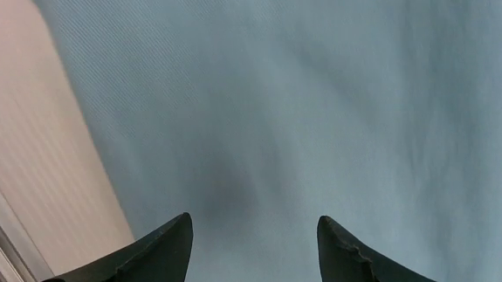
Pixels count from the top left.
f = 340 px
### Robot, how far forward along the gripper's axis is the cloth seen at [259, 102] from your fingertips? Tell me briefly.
Estimated 7.5 centimeters.

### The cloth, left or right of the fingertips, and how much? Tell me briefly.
About 0.1 centimeters right.

